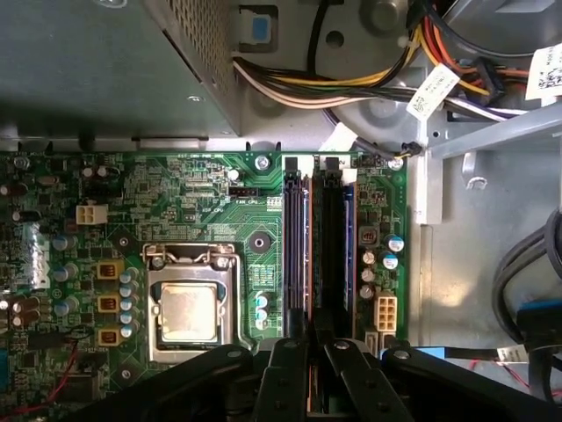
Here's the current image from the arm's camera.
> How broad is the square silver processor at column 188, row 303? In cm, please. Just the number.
3.0
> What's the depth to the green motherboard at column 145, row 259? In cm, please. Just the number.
19.0
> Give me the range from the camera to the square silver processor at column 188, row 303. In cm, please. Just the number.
18.8
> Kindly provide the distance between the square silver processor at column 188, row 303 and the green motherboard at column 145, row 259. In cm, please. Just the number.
3.4
